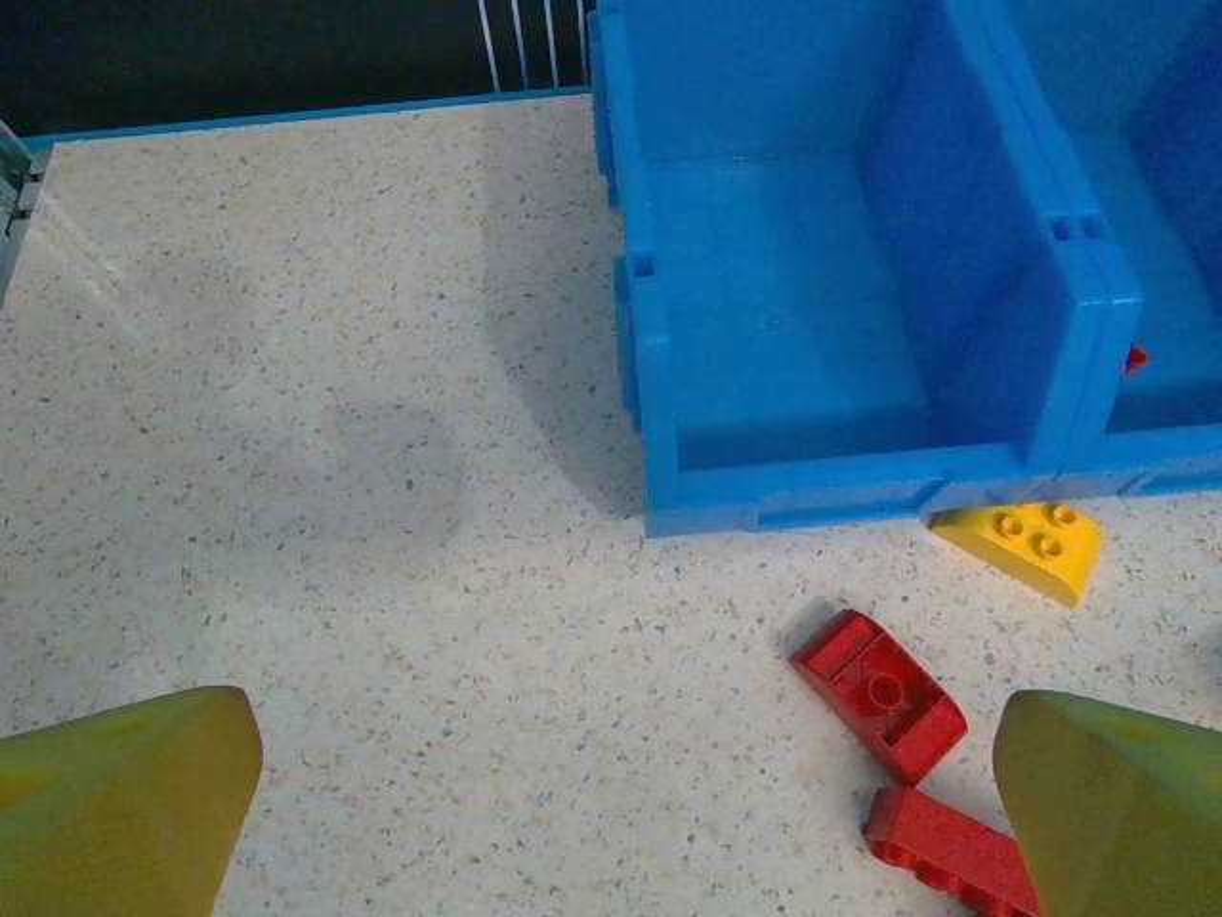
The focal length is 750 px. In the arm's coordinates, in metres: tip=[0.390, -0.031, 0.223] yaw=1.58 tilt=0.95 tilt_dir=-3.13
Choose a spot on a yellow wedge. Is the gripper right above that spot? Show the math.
Yellow wedge: at (1032, 545)
Where the gripper would land: (625, 801)
Offset right in the picture ≈ 0.165 m
Offset up in the picture ≈ 0.094 m
Picture right, in the arm's axes = (cos(yaw), sin(yaw)) = (cos(1.58), sin(1.58)) = (-0.009, 1.000)
Picture up, in the arm's axes = (-sin(yaw), cos(yaw)) = (-1.000, -0.009)
Move = offset right · picture right + offset up · picture up = 0.165 · (-0.009, 1.000) + 0.094 · (-1.000, -0.009) = (-0.095, 0.164) m
New position = tip + move = (0.390, -0.031) + (-0.095, 0.164) = (0.295, 0.133) m
Length of the move = √((-0.095)² + 0.164²) = 0.190 m
Lined up (within 0.02 m)? 0.190 ≥ 0.02, so no
